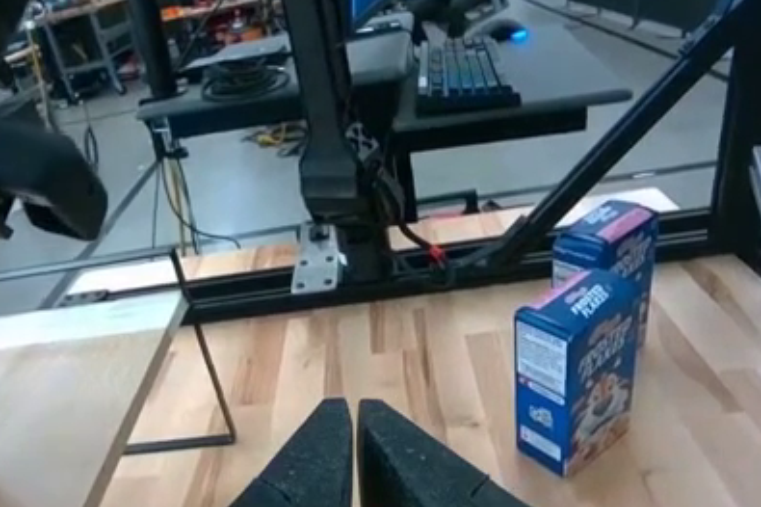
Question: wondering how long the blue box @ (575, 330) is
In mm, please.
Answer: around 132 mm

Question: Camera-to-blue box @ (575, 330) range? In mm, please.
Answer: around 365 mm

